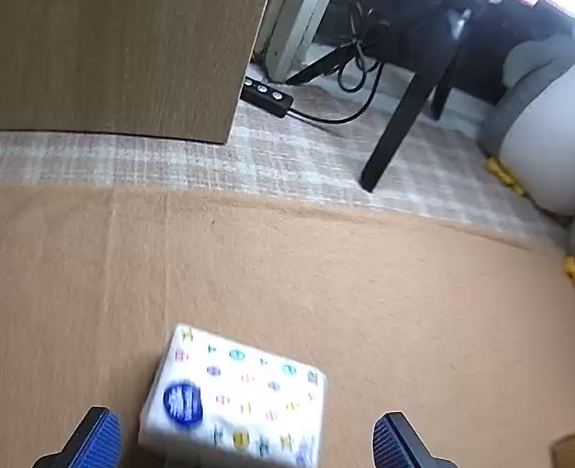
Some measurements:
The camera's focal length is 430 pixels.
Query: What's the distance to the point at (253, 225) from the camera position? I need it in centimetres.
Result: Estimated at 29.1 cm.
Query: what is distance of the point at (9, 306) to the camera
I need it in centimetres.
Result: Looks like 20.1 cm.
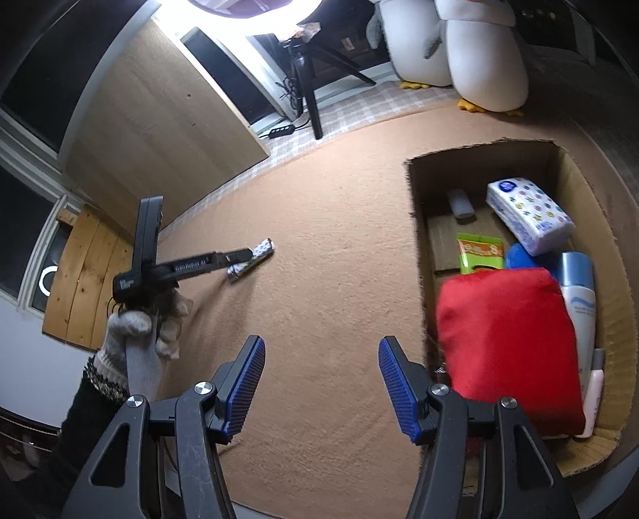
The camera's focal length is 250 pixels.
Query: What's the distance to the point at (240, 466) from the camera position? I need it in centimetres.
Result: Estimated at 22.0 cm.
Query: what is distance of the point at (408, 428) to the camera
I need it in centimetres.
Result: Looks like 6.8 cm.
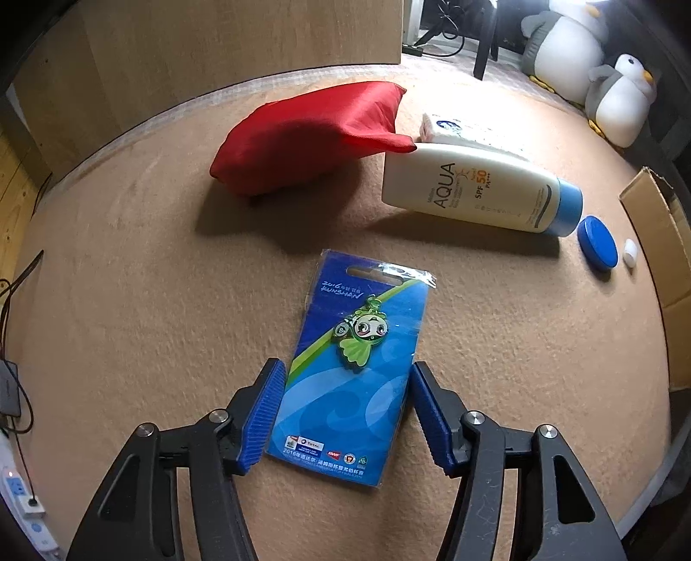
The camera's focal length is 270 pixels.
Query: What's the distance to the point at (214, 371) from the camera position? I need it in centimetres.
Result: Estimated at 13.9 cm.
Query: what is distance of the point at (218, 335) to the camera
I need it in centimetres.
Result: Looks like 14.6 cm.
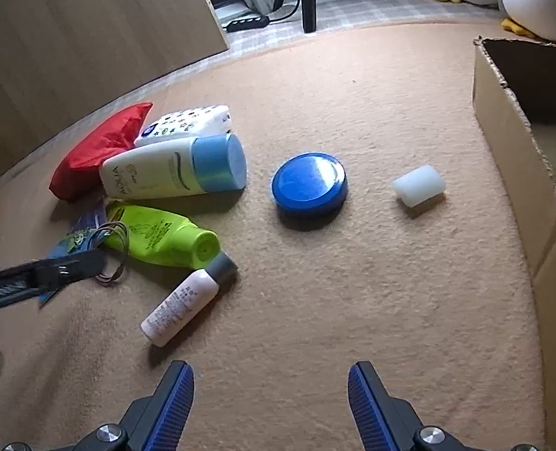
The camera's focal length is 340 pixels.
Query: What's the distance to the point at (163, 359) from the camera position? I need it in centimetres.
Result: Estimated at 18.6 cm.
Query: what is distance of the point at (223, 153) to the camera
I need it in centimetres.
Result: Looks like 22.9 cm.
